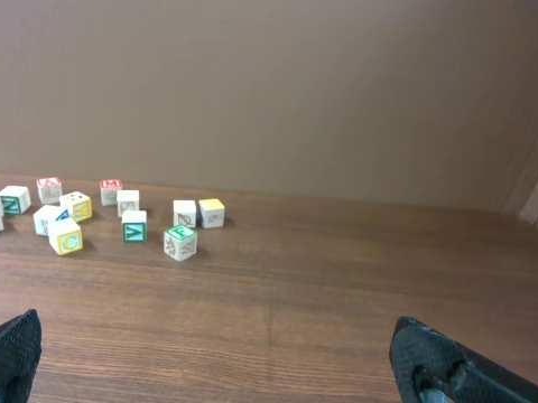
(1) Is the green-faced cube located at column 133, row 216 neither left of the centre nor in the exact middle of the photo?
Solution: No
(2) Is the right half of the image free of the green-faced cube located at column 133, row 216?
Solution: Yes
